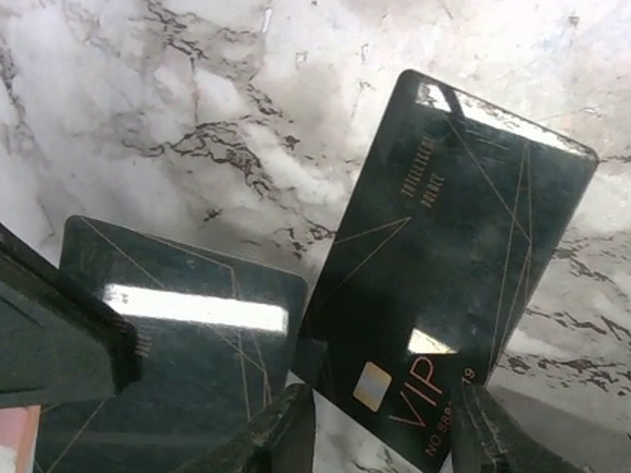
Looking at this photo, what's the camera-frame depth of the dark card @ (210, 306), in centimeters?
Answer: Roughly 14.3 cm from the viewpoint.
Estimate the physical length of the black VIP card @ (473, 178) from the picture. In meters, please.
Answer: around 0.084 m
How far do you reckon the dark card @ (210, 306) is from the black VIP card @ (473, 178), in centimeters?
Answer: 6.6 cm
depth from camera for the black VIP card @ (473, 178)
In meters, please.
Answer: Maybe 0.148 m.
